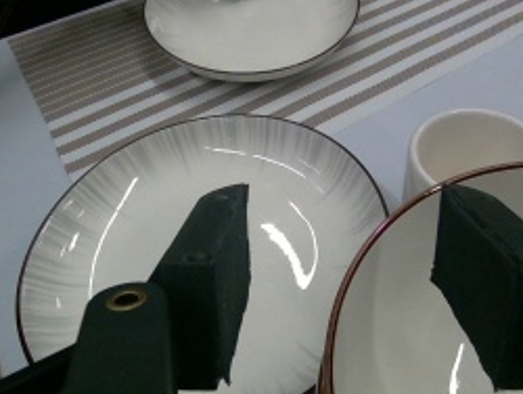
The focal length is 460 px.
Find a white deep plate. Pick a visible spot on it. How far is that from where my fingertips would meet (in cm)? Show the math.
Where the fingertips would meet: pixel (341, 219), depth ≈ 11.2 cm
White deep plate: pixel (254, 38), depth ≈ 40.6 cm
Ahead = object depth - fingertip depth = 40.6 - 11.2 = 29.4 cm
Right of the fingertips ≈ -5.5 cm
Down from the fingertips ≈ -14.4 cm
Total distance = √(ahead² + right² + down²) = √(29.4² + (-5.5)² + (-14.4)²) = 33.2 cm
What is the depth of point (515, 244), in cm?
7.2
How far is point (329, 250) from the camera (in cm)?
24.0
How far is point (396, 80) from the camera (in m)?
0.358
